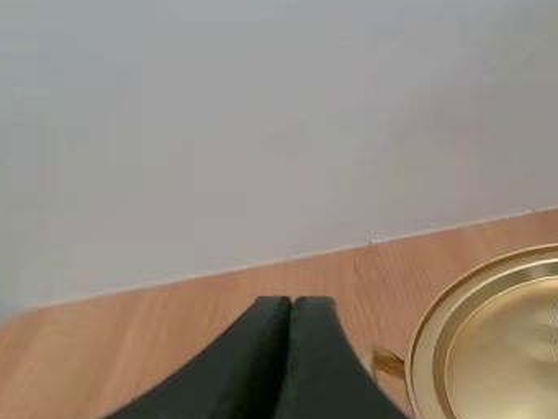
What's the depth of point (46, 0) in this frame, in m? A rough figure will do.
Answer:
The camera is 0.44 m from point (46, 0).
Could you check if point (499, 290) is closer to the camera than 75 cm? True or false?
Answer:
true
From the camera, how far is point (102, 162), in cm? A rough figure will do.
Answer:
It's roughly 51 cm from the lens.
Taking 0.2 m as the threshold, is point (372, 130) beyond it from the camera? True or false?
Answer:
true
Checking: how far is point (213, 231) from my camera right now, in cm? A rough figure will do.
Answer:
The depth is 54 cm.
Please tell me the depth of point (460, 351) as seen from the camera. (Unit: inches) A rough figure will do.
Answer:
Approximately 12 in.
